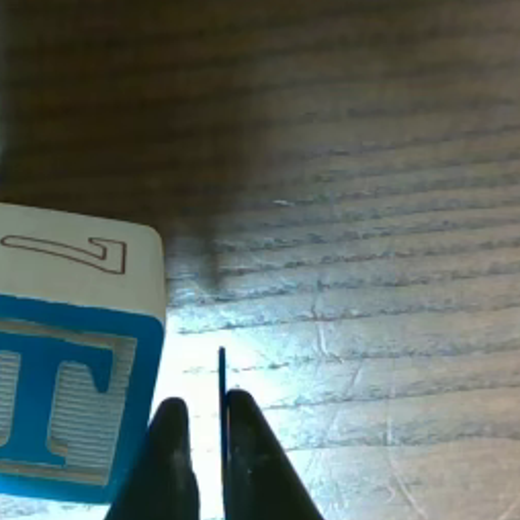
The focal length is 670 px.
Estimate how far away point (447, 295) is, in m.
0.117
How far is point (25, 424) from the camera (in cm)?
8.6
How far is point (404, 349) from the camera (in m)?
0.120
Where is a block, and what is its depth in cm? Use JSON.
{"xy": [41, 308], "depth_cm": 8.2}
